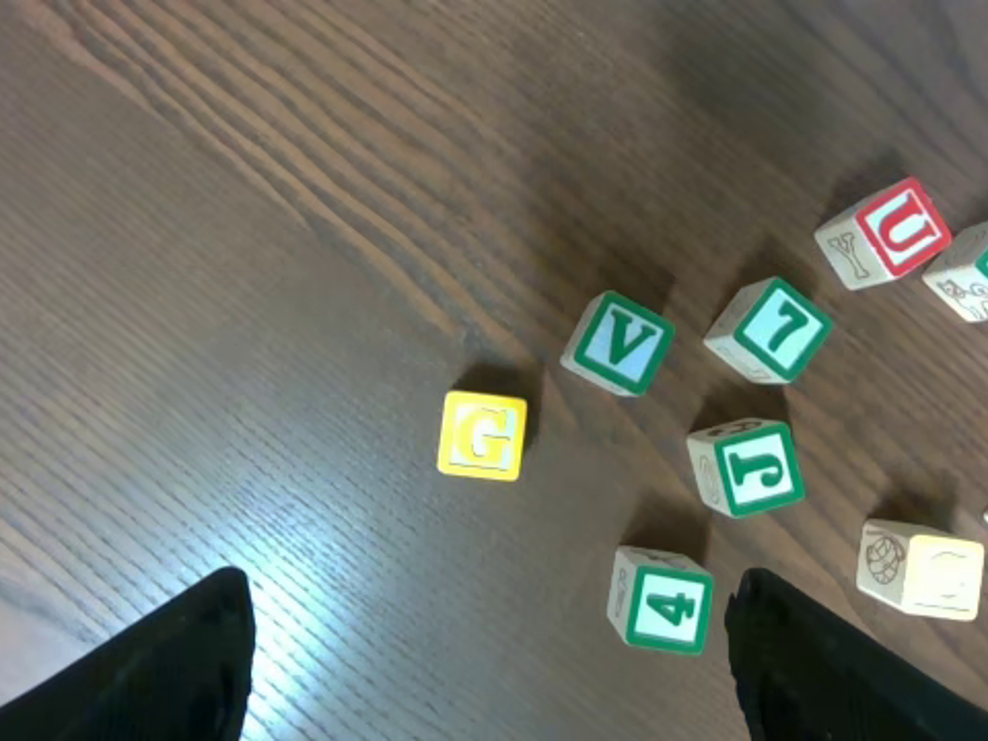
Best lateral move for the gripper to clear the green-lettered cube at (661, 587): left.
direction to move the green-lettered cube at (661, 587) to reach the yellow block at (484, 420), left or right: left
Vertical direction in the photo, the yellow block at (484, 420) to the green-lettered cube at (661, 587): down.
